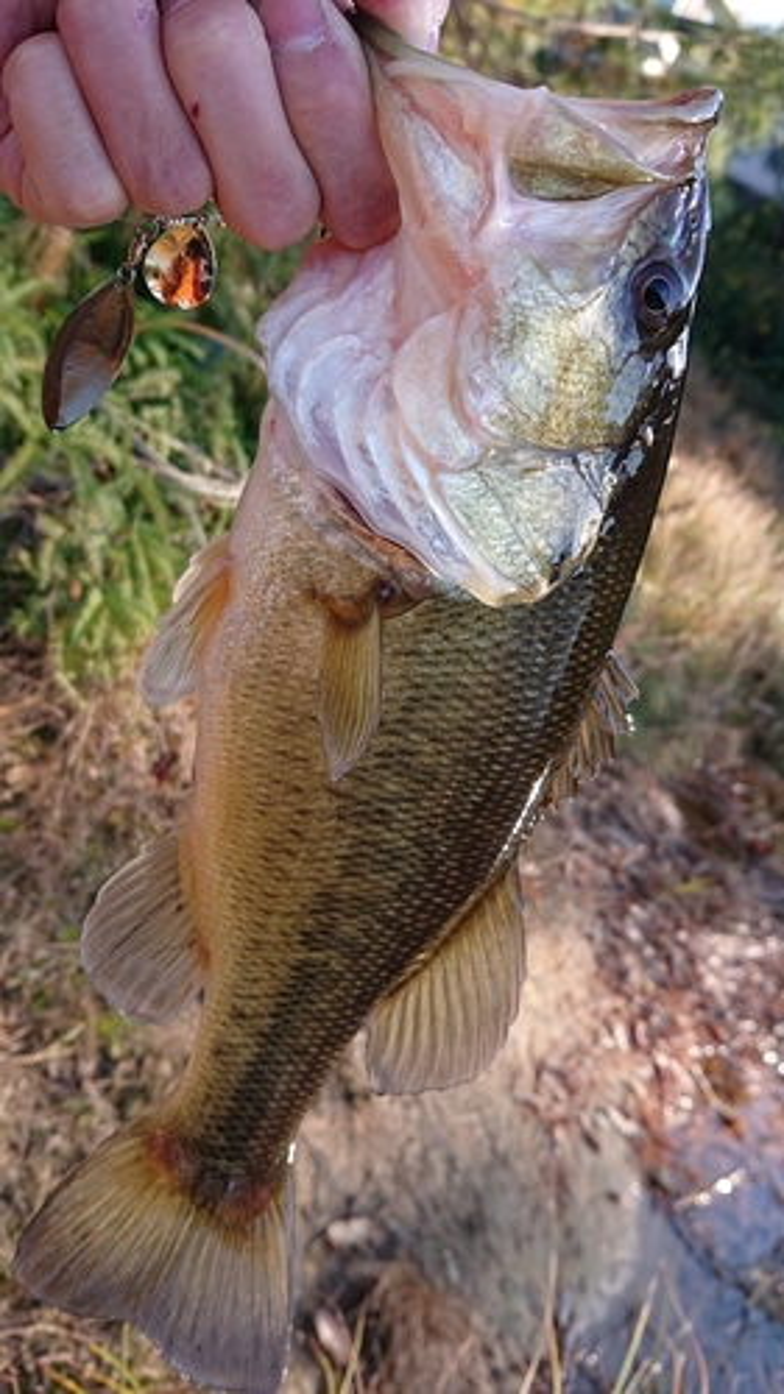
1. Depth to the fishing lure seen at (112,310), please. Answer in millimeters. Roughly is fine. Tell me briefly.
Its depth is about 361 mm.
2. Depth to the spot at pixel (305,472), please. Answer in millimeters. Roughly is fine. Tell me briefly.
Its depth is about 387 mm.
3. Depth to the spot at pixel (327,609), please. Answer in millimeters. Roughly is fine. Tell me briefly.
Its depth is about 394 mm.
